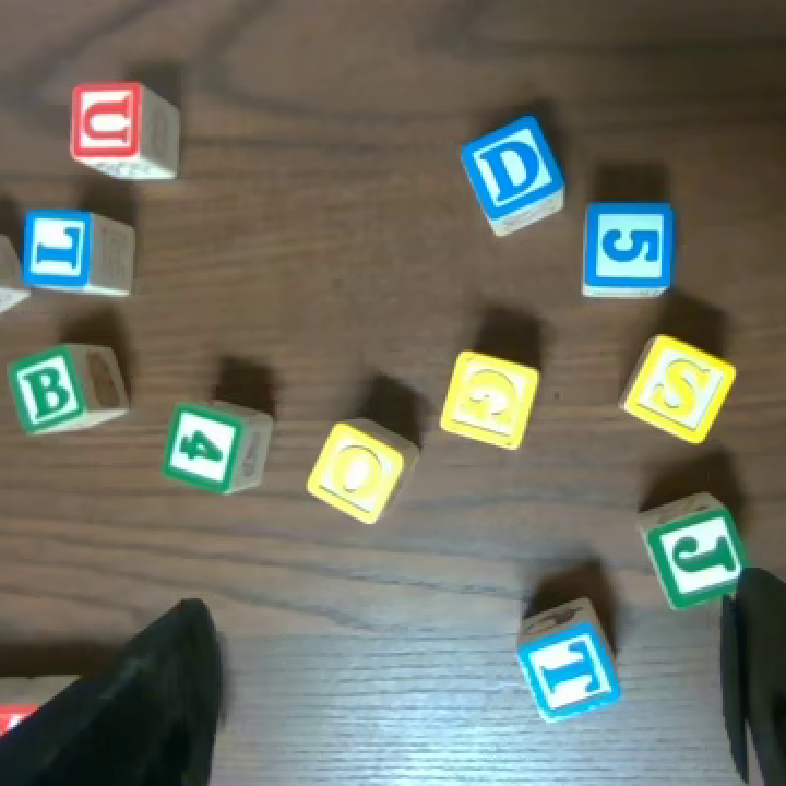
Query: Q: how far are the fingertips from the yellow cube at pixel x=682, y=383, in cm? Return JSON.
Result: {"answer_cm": 17.7}
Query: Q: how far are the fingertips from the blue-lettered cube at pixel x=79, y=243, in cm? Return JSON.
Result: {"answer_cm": 25.7}
